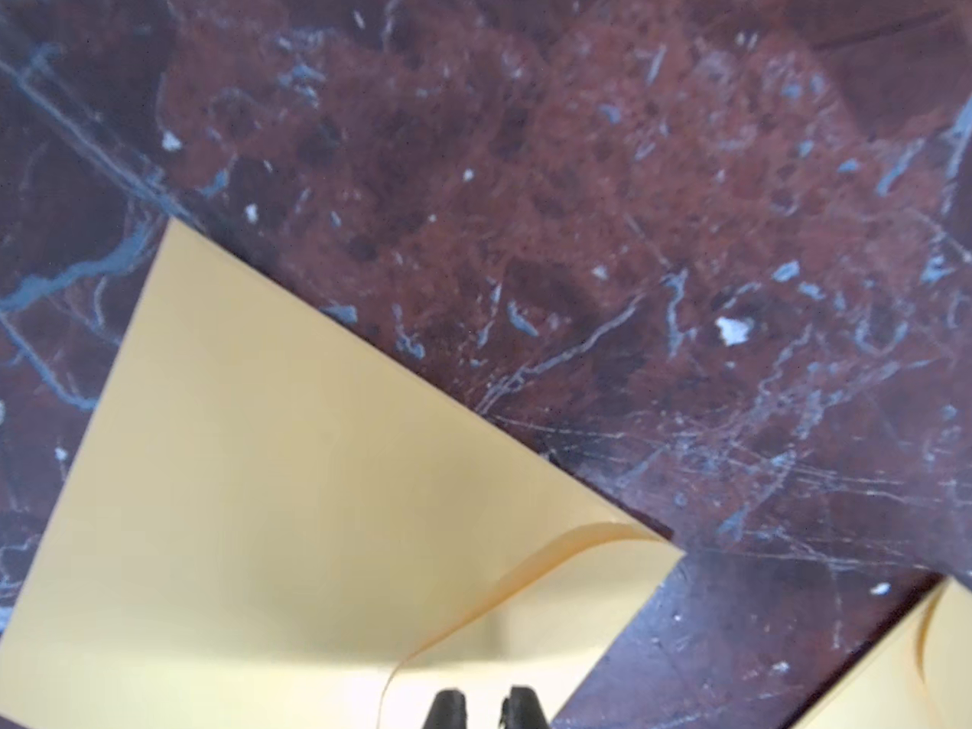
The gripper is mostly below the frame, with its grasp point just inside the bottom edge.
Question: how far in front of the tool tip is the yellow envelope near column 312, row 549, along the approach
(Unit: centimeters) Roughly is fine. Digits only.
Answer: 2

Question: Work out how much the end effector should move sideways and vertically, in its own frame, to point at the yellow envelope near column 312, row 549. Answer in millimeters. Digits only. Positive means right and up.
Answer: [-35, 20]

